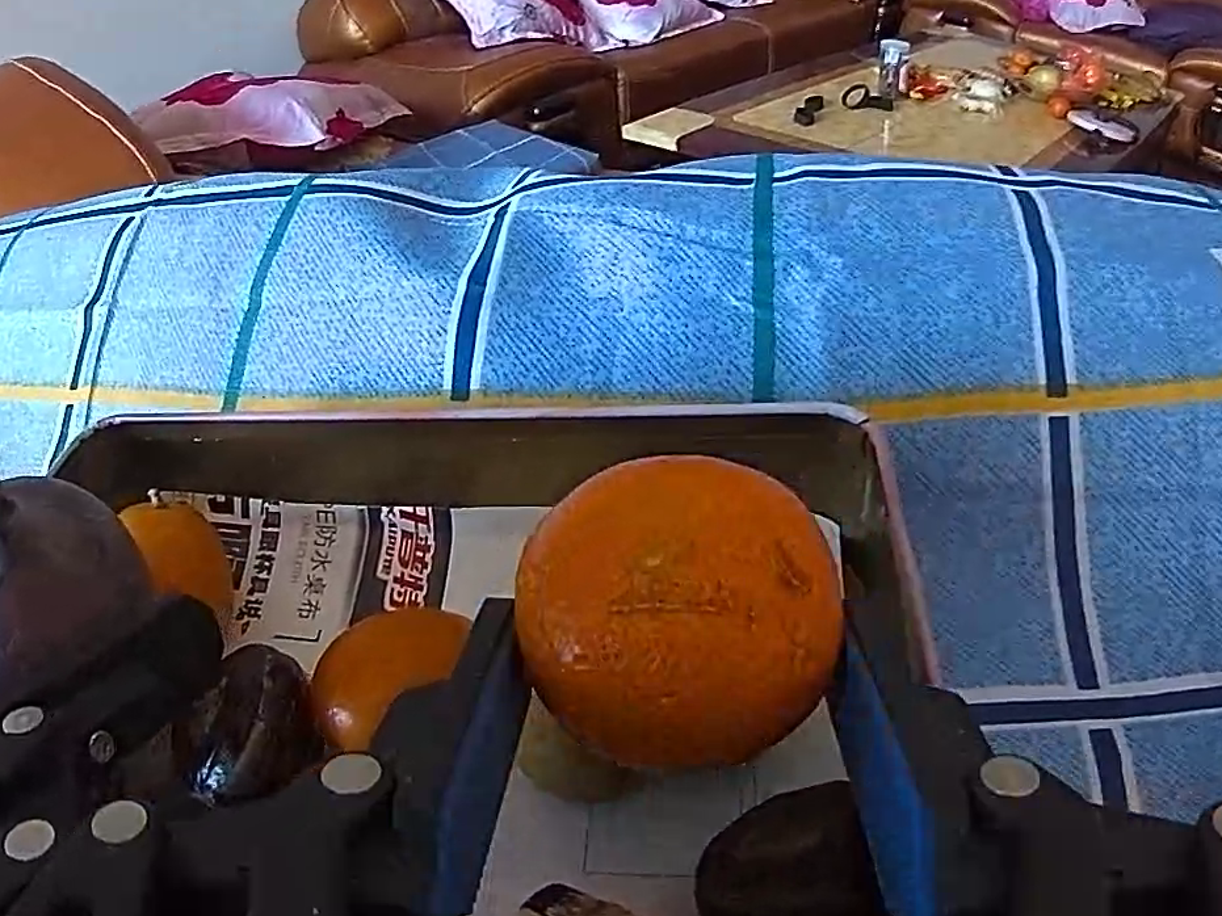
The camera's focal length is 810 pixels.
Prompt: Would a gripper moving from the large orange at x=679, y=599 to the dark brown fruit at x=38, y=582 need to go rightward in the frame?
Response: no

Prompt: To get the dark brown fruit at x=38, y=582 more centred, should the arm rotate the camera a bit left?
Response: yes

